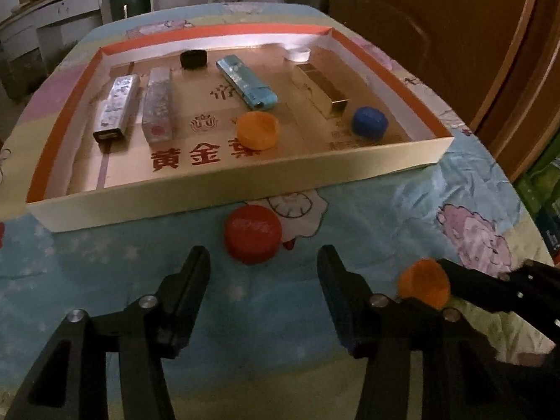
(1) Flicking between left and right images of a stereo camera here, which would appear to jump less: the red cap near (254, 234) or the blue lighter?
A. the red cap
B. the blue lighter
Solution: B
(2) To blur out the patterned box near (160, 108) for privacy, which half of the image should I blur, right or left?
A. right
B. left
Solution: B
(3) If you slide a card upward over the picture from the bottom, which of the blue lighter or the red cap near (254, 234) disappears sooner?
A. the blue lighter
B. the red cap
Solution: B
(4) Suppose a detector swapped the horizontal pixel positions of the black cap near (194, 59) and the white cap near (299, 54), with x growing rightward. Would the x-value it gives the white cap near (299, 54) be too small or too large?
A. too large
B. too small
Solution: B
